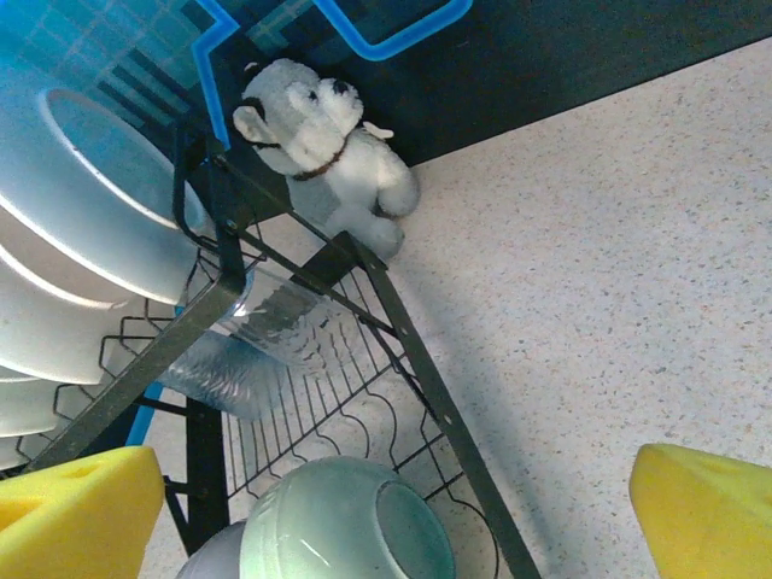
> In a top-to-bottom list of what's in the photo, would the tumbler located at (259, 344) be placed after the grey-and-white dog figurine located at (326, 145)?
yes
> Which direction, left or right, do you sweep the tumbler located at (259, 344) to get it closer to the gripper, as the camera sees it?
right
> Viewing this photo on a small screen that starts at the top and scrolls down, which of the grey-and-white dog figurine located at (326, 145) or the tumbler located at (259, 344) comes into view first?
the grey-and-white dog figurine
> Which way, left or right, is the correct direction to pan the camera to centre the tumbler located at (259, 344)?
left
